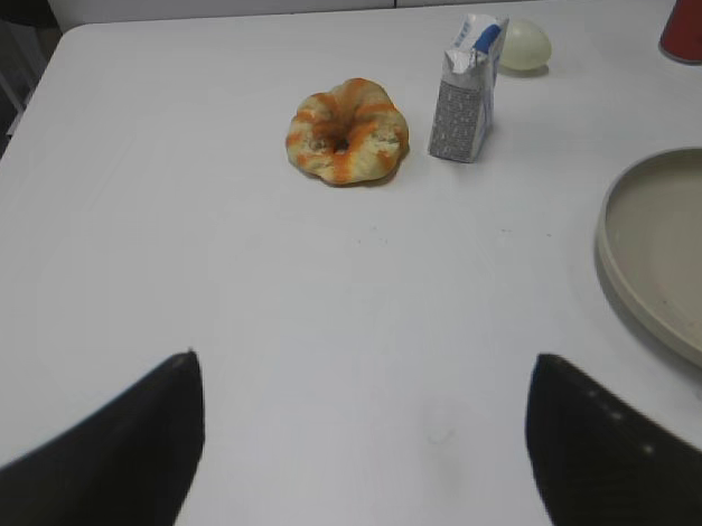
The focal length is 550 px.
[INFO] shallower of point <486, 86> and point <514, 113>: Point <486, 86>
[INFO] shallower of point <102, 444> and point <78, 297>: Point <102, 444>
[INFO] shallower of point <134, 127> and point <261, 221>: Point <261, 221>
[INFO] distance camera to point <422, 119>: 0.510 m
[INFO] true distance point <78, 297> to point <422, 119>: 0.325 m
